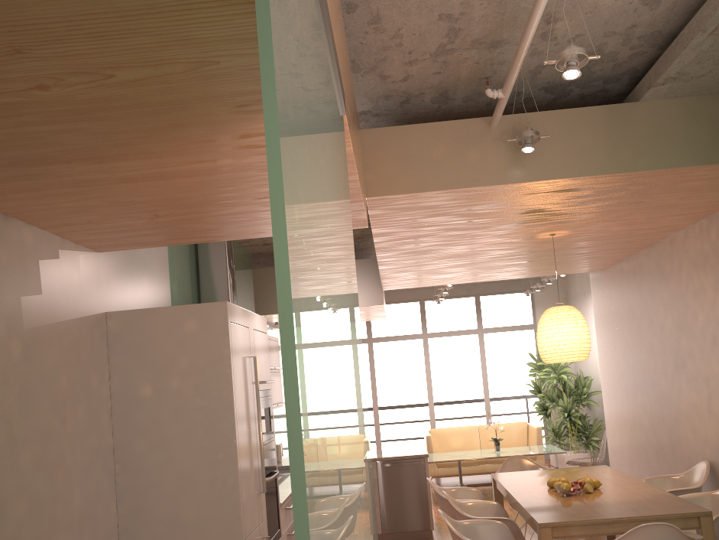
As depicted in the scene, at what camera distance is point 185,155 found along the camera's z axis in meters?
2.48

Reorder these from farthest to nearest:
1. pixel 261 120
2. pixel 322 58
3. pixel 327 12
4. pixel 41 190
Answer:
pixel 41 190 > pixel 261 120 > pixel 327 12 > pixel 322 58

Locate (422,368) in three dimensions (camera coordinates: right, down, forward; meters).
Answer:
(1.15, 1.81, 12.29)

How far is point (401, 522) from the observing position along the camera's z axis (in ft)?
22.9

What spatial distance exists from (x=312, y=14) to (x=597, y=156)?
3.01 meters

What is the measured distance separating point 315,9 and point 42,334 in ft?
8.21

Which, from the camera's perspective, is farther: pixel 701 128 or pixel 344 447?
pixel 701 128

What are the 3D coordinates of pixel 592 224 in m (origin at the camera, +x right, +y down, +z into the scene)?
(1.78, -0.34, 5.21)

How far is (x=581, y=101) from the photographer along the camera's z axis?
438 cm

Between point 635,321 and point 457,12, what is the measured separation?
4.77 m

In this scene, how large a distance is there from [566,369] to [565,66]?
326 inches

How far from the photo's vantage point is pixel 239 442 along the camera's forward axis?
12.6 feet

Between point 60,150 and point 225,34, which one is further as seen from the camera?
point 60,150

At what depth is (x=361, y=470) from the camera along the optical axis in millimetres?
1407

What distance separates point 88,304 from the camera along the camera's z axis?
3.73 metres

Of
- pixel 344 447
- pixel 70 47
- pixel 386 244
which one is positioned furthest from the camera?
pixel 386 244

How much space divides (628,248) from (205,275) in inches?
157

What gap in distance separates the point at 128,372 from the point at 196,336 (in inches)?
17.6

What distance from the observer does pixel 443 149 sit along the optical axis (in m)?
3.93

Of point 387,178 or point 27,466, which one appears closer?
point 27,466

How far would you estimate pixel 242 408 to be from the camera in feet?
13.2

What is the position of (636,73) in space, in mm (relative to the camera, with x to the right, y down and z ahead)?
(1609, -1133, 4038)

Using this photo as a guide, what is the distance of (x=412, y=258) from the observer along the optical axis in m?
6.04
